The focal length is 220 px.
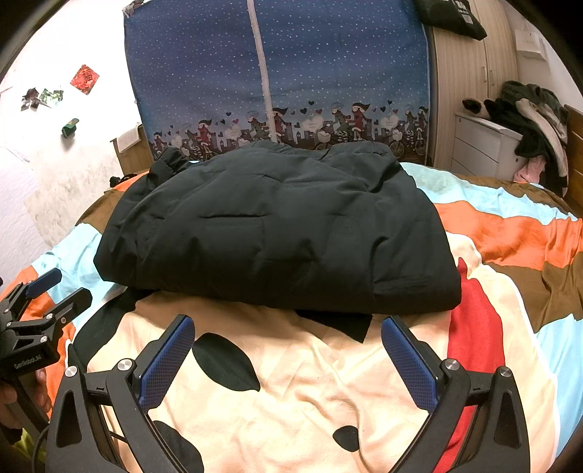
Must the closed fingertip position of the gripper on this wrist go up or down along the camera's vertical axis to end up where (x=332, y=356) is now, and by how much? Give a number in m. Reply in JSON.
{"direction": "down", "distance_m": 0.062}

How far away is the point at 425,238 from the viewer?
0.685 feet

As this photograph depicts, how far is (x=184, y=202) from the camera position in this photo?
0.829 feet

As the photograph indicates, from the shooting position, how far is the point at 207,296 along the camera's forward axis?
10.13 inches

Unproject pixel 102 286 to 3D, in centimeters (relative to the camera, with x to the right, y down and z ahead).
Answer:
(-36.8, 6.3, 32.7)

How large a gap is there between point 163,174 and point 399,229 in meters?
0.394

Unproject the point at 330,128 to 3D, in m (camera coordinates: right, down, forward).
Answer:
(0.184, -0.560, 0.876)

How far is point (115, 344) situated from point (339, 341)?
1.007 feet

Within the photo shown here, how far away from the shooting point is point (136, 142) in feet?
3.687

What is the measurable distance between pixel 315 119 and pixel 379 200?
0.805 m

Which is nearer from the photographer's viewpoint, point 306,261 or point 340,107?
point 306,261

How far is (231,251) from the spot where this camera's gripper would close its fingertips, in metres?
0.111

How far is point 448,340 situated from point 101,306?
1.684 feet

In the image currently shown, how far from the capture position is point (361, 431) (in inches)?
5.41

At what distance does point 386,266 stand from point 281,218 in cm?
11.2

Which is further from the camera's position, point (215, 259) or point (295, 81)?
point (295, 81)

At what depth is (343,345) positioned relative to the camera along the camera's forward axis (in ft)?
0.688

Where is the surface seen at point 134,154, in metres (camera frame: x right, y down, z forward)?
(-1.091, -0.709, 1.191)

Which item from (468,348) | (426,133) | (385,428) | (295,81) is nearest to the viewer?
(385,428)

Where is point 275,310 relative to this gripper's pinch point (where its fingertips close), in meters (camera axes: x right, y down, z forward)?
(-0.016, 0.028, 0.126)

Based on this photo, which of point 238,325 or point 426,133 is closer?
point 238,325

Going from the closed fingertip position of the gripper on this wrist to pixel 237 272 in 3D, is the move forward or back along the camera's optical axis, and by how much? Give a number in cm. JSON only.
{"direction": "forward", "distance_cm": 8.9}

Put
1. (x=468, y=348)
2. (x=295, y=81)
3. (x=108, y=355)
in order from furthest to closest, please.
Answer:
1. (x=295, y=81)
2. (x=108, y=355)
3. (x=468, y=348)

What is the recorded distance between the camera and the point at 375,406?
0.152 m

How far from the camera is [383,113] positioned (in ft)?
2.646

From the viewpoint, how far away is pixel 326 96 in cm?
78.2

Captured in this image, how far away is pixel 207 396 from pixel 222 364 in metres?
0.041
